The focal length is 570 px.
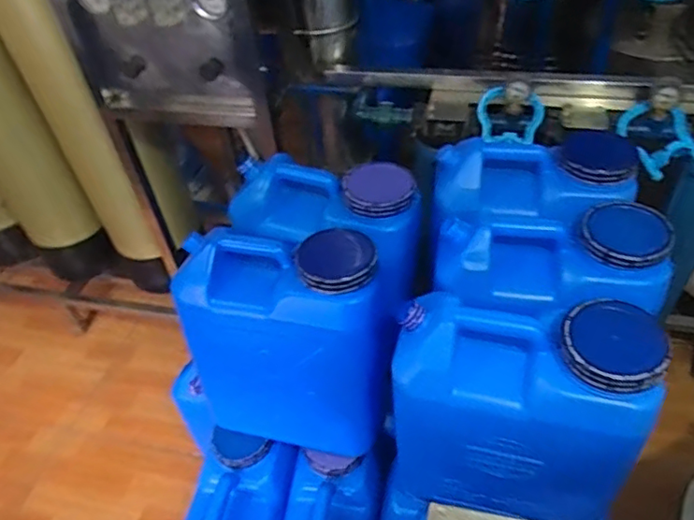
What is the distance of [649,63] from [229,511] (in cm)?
142.6

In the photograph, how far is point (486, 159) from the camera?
0.970 m

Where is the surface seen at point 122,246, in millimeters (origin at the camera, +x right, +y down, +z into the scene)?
(-761, -46, 1945)

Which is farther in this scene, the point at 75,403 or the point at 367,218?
the point at 75,403

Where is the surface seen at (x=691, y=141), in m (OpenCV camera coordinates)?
(0.619, -0.212, 1.028)

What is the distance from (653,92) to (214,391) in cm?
96.4

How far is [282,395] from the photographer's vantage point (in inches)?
38.57

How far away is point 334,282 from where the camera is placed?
81.4 cm

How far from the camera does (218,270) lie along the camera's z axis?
89.9 centimetres

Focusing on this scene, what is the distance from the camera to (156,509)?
1.511 metres

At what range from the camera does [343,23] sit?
1.212 meters

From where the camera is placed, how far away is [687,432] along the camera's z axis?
5.395 ft

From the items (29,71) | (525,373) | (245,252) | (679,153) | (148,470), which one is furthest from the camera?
(148,470)

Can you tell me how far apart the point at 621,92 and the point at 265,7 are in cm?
72.3

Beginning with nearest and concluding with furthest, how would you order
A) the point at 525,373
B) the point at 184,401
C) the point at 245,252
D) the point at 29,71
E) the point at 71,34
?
1. the point at 525,373
2. the point at 245,252
3. the point at 71,34
4. the point at 184,401
5. the point at 29,71

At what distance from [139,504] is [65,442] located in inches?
15.04

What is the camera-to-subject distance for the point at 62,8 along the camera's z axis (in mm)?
1137

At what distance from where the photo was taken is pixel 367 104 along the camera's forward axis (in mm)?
1249

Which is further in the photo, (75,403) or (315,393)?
(75,403)

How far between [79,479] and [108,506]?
0.445 ft

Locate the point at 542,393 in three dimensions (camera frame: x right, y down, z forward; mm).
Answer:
(238, 162, 696)

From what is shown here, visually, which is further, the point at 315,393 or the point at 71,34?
the point at 71,34

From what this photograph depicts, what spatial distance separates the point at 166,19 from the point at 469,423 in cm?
84.8
